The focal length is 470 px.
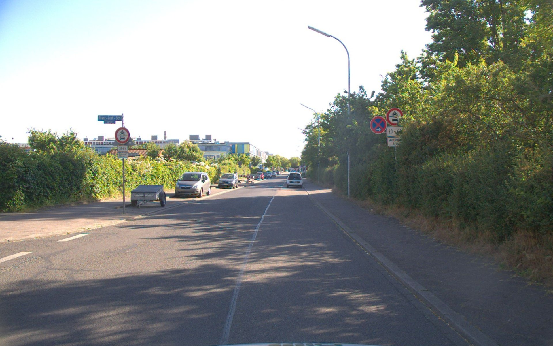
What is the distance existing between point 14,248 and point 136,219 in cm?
540

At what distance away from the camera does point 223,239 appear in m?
10.5

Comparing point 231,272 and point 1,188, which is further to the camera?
point 1,188

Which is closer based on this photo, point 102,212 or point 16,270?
point 16,270

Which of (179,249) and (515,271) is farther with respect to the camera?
(179,249)

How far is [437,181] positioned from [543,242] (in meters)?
4.78

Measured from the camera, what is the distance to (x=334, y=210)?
17212 mm

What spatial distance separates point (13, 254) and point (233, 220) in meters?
6.53

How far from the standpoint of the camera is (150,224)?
1370cm

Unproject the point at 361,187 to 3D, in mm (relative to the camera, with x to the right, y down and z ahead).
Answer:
(3741, 782, 21749)

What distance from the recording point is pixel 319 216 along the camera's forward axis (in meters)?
15.4

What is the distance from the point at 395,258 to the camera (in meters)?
8.01

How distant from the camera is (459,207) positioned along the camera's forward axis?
970 centimetres

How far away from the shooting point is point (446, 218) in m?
10.9

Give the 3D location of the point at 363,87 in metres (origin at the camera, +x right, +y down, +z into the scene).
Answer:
(4.33, -4.17, 24.53)

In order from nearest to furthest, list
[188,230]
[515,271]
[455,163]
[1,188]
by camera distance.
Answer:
[515,271]
[455,163]
[188,230]
[1,188]

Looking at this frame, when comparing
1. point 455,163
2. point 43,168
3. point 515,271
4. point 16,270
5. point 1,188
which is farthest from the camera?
point 43,168

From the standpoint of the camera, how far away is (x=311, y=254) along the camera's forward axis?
28.1ft

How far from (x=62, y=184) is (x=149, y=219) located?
22.8ft

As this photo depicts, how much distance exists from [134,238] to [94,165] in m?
13.6

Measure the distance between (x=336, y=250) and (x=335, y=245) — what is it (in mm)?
568

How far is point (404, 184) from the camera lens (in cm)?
1375

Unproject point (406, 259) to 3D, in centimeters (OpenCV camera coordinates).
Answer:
(215, 145, 798)
